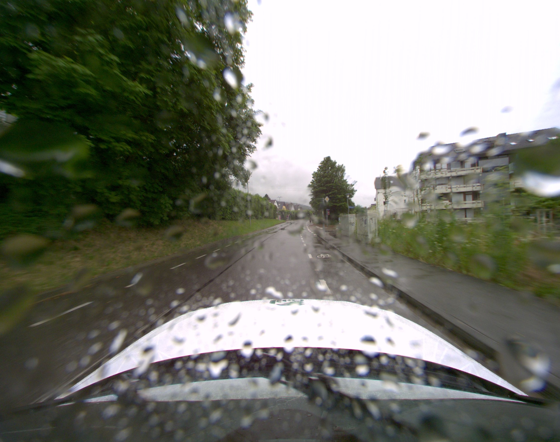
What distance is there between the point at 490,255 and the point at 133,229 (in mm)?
13449

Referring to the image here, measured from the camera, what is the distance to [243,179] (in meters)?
19.7

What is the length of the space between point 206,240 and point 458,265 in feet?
43.2

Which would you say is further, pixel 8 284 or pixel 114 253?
pixel 114 253

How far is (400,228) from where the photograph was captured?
33.7 feet

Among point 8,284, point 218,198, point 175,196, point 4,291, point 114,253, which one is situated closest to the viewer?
point 4,291

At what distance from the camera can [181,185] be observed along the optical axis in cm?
1338

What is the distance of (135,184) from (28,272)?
4132 millimetres

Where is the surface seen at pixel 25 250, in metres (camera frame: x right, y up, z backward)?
(-7.52, -0.87, -6.10)

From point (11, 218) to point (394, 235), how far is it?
12645 mm

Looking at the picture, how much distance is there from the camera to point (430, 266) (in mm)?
5707

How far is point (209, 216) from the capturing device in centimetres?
2143

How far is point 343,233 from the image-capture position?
1683 centimetres

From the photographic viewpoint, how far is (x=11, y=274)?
5.13 meters

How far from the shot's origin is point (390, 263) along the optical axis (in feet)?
20.5

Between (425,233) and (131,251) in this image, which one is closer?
(425,233)

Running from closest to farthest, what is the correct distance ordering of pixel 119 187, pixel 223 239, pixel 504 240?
pixel 504 240 → pixel 119 187 → pixel 223 239

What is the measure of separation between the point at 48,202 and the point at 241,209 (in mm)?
24266

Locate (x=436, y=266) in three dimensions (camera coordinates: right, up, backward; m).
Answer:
(4.14, -1.27, -5.71)

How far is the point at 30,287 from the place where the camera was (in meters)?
4.76

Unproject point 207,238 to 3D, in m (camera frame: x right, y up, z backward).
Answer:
(-5.49, -1.32, -15.06)

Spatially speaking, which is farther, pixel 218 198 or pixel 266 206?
pixel 266 206

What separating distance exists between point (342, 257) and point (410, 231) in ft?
8.77
